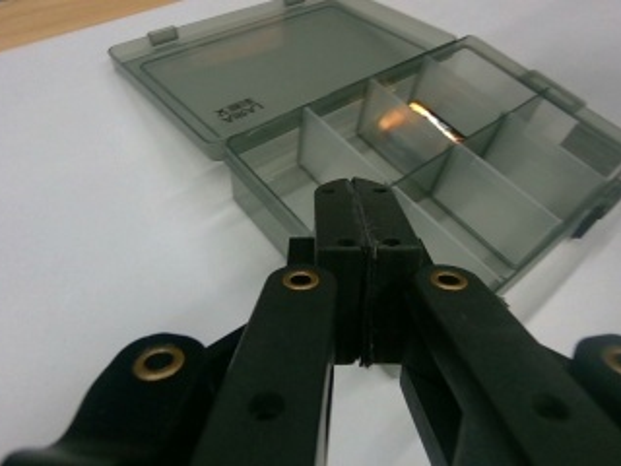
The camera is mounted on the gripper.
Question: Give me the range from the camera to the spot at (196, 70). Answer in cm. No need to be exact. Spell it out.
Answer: twenty-eight centimetres

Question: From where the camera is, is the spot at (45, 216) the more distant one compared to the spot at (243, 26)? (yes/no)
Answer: no

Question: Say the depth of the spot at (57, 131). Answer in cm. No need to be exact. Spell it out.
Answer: twenty-five centimetres

